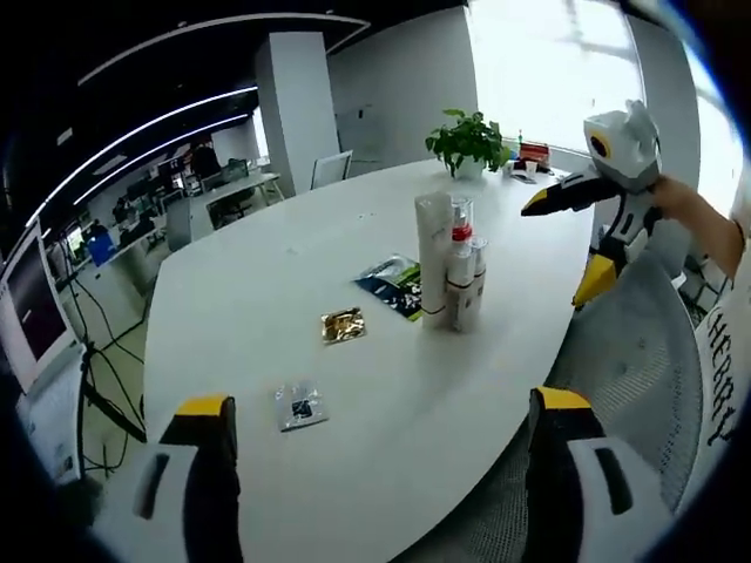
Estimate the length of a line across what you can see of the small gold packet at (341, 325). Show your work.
Physical size: about 6.2 cm
Edge pixels: (323, 330), (363, 320)
Size in the image = sqrt((363 - 323)^2 + (330 - 320)^2) = 41 px
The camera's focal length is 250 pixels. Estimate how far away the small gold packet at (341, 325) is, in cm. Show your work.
Distance from the camera = focal length * physical size / size in the image = 250 * 6.2 / 41 = 37.8 cm
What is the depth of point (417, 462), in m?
0.193
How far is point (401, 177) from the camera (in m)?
1.158
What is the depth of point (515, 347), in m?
0.288
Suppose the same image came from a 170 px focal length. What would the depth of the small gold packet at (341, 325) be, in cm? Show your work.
Distance from the camera = focal length * physical size / size in the image = 170 * 6.2 / 41 = 25.7 cm
